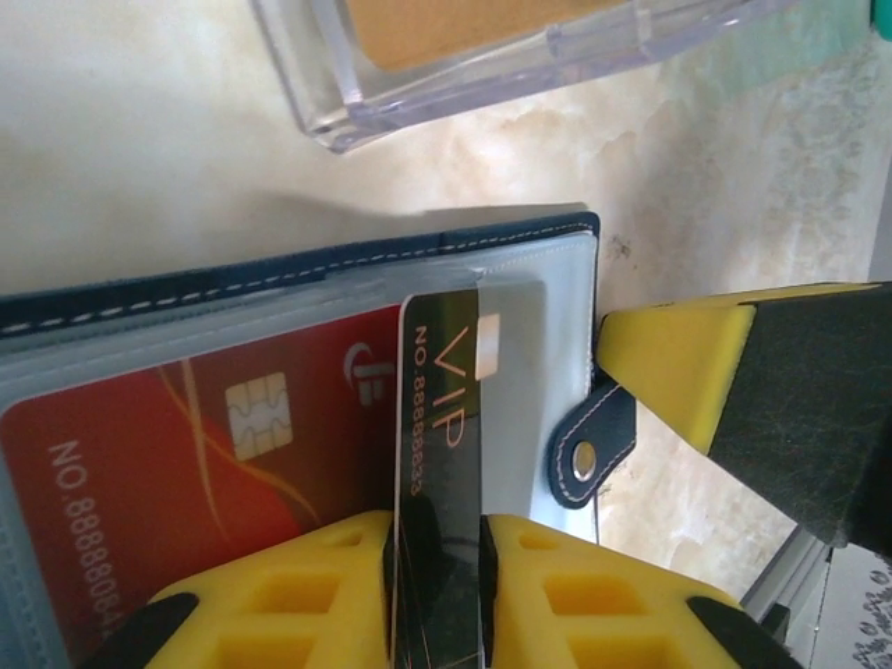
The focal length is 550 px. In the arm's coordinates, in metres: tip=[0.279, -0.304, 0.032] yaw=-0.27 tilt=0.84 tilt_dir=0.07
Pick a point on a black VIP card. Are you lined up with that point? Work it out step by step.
Black VIP card: at (443, 404)
Where the gripper would land if lowered straight down: (441, 539)
Offset right in the picture: about -0.002 m
Offset up in the picture: about 0.024 m
Picture right, in the arm's axes = (cos(yaw), sin(yaw)) = (cos(-0.27), sin(-0.27)) = (0.964, -0.267)
Picture up, in the arm's axes = (-sin(yaw), cos(yaw)) = (0.267, 0.964)
Move = offset right * picture right + offset up * picture up = -0.002 * (0.964, -0.267) + 0.024 * (0.267, 0.964) = (0.004, 0.024) m
New position = tip + move = (0.279, -0.304) + (0.004, 0.024) = (0.283, -0.280) m
Length of the move = sqrt(0.004^2 + 0.024^2) = 0.024 m
Lined up (within 0.02 m)? 0.024 >= 0.02, so no
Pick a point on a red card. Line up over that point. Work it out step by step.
Red card: at (181, 460)
Where the gripper would land if lowered straight down: (441, 539)
Offset right in the picture: about -0.039 m
Offset up in the picture: about 0.024 m
Picture right, in the arm's axes = (cos(yaw), sin(yaw)) = (cos(-0.27), sin(-0.27)) = (0.964, -0.267)
Picture up, in the arm's axes = (-sin(yaw), cos(yaw)) = (0.267, 0.964)
Move = offset right * picture right + offset up * picture up = -0.039 * (0.964, -0.267) + 0.024 * (0.267, 0.964) = (-0.031, 0.034) m
New position = tip + move = (0.279, -0.304) + (-0.031, 0.034) = (0.248, -0.270) m
Length of the move = sqrt((-0.031)^2 + 0.034^2) = 0.046 m
Lined up to begin with (within 0.02 m)? 0.046 >= 0.02, so no
